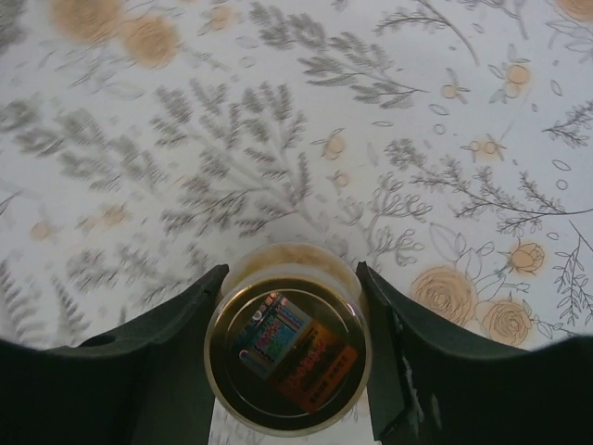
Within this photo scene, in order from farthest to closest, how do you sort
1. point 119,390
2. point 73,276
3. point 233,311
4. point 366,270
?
1. point 73,276
2. point 366,270
3. point 233,311
4. point 119,390

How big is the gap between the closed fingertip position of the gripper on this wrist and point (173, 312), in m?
0.06

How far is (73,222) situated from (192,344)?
15.0 centimetres

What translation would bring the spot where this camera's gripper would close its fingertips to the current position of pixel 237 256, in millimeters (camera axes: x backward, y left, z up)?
(-56, 32, 2)

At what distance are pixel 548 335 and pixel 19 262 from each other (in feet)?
1.00

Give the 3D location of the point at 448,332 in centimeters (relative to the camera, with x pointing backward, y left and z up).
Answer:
(-8.1, -3.4, -2.4)

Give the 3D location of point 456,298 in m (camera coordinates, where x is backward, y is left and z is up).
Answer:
(-0.208, -0.091, -0.042)

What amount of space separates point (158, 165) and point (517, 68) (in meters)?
0.21

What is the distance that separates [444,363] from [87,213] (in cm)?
20.4

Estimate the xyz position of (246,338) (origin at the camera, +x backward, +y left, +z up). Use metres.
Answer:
(-0.091, 0.013, -0.028)

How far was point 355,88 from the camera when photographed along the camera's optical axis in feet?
0.68

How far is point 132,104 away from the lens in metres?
0.20

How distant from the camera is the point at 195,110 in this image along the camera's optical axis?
0.674ft

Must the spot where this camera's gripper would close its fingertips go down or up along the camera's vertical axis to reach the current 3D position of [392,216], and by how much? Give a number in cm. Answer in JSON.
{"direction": "up", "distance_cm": 2.5}

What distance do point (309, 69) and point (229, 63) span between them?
4.5cm

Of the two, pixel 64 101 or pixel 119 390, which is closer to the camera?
pixel 119 390

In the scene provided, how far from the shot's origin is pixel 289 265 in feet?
0.32

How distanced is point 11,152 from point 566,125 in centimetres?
31.9

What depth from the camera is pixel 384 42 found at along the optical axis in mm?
209

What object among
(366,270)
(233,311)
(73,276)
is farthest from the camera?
(73,276)

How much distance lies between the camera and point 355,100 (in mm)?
208

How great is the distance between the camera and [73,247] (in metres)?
0.20

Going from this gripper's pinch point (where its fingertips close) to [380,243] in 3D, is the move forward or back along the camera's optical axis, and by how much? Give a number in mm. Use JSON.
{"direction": "forward", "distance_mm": 58}

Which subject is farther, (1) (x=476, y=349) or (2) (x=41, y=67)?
(2) (x=41, y=67)

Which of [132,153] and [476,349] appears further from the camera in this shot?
[132,153]

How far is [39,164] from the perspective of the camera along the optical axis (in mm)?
203

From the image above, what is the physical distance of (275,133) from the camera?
0.21m
